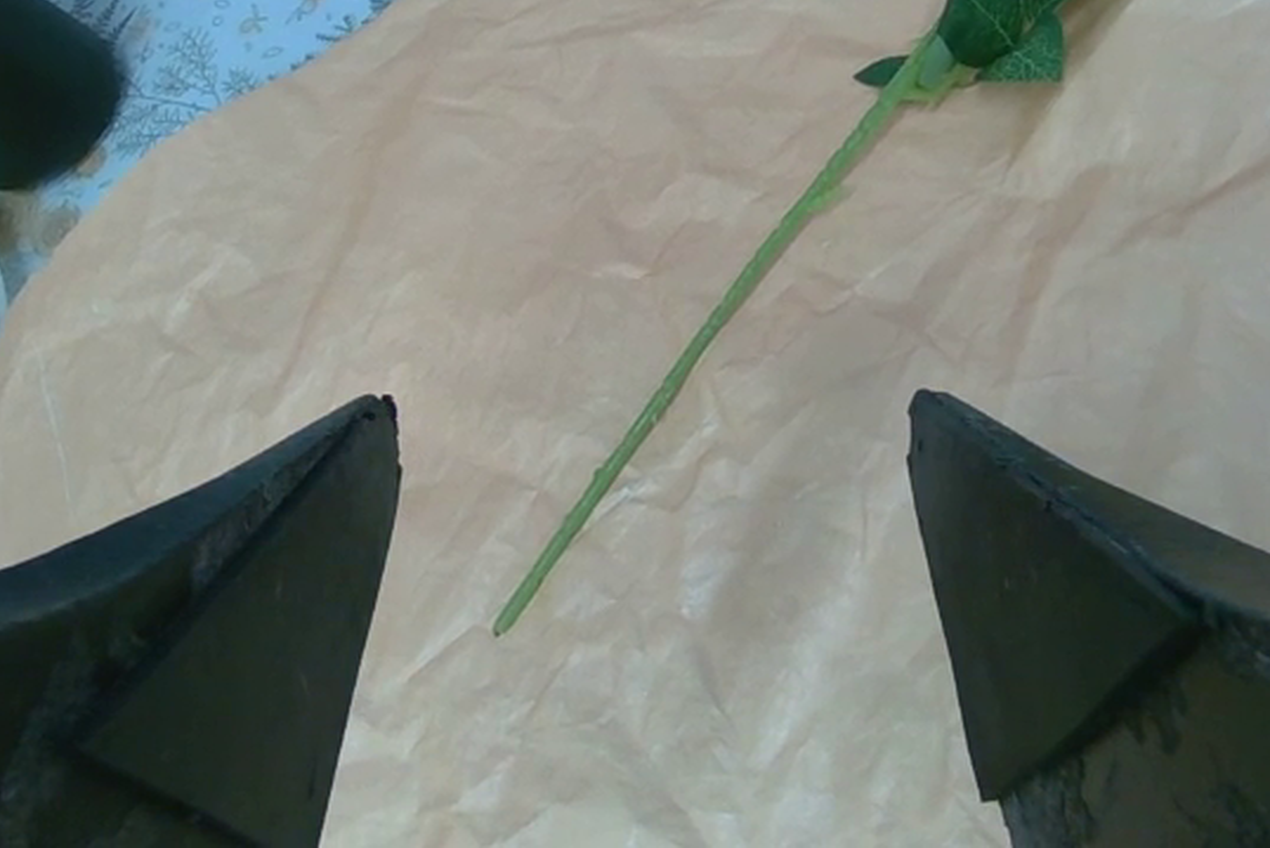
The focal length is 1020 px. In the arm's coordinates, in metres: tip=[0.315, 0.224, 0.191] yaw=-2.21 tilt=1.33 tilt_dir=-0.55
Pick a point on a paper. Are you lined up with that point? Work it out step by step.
Paper: at (1261, 258)
Going straight down, the gripper lands at: (868, 598)
Gap right in the picture ≈ 0.119 m
Gap up in the picture ≈ 0.080 m
Picture right, in the arm's axes = (cos(yaw), sin(yaw)) = (cos(-2.21), sin(-2.21)) = (-0.597, -0.803)
Picture up, in the arm's axes = (-sin(yaw), cos(yaw)) = (0.803, -0.597)
Move = gap right × picture right + gap up × picture up = 0.119 × (-0.597, -0.803) + 0.080 × (0.803, -0.597) = (-0.007, -0.143) m
Target = tip + move = (0.315, 0.224) + (-0.007, -0.143) = (0.308, 0.081) m
Length of the move = √((-0.007)² + (-0.143)²) = 0.143 m
Lined up (within 0.02 m)? 0.143 ≥ 0.02, so no
